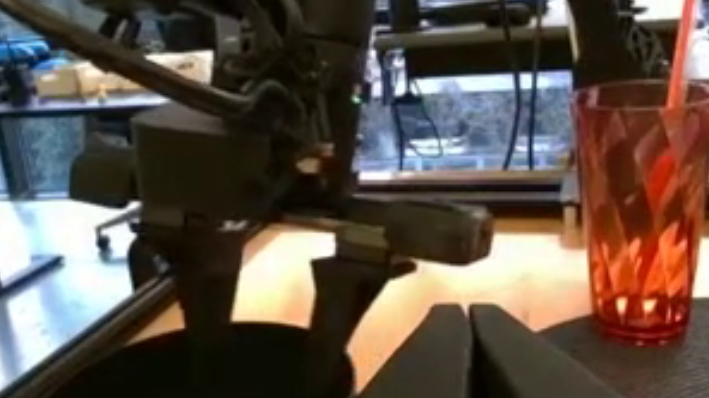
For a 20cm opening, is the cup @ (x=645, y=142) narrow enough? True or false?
True.
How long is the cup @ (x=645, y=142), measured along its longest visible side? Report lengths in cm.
17.6cm.
